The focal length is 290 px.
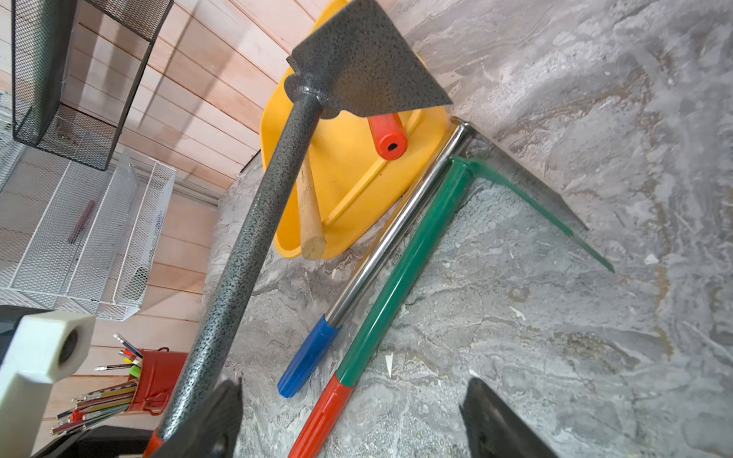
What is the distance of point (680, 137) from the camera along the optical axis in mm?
193

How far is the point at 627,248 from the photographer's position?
195mm

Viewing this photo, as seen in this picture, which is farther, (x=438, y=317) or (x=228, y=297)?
(x=438, y=317)

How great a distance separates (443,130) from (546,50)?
110 mm

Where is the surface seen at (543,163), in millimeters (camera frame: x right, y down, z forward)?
(145, -50, 246)

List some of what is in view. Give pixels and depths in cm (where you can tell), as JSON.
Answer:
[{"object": "blue grip", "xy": [308, 359], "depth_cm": 34.4}, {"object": "yellow wall", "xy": [349, 186]}, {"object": "blade", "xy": [368, 64], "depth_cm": 17.9}]

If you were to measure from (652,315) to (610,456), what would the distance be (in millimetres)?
80

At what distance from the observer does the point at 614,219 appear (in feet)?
0.668

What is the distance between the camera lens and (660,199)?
0.191 m

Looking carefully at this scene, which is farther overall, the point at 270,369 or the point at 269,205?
the point at 270,369

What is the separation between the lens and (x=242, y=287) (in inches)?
7.22

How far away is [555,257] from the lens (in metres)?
0.220

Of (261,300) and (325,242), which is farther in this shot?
(261,300)

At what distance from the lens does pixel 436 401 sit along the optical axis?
0.817ft

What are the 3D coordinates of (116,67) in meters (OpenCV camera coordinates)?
(-0.502, -0.302, 0.561)

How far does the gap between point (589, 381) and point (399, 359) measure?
0.484 feet

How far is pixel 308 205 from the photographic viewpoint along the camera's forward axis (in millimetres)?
313

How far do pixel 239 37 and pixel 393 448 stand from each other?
65.3cm
